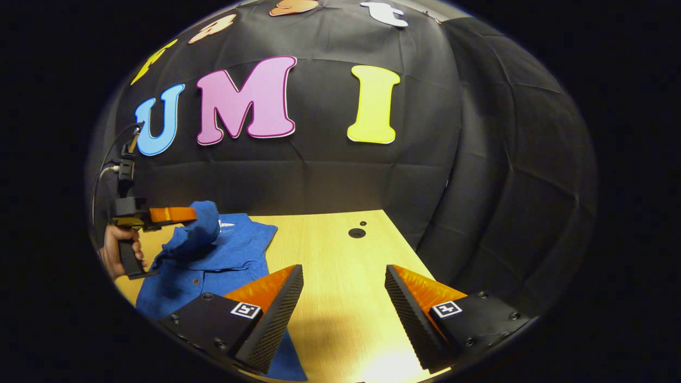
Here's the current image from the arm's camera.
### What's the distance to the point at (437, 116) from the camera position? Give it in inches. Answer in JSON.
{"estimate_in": 20.8}

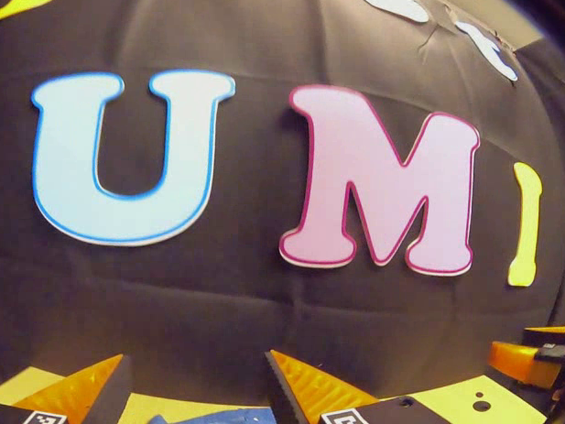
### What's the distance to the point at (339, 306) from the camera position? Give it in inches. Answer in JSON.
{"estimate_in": 16.7}

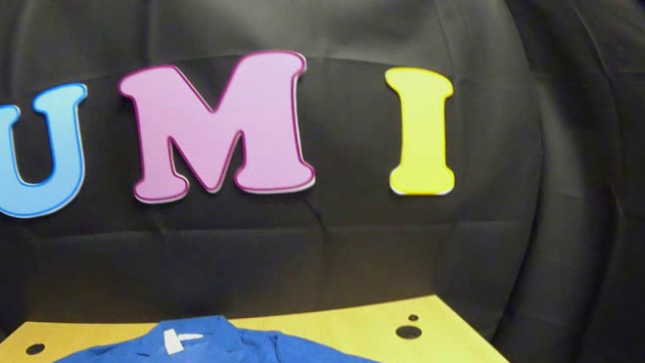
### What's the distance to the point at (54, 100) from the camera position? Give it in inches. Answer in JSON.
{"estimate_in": 19.3}

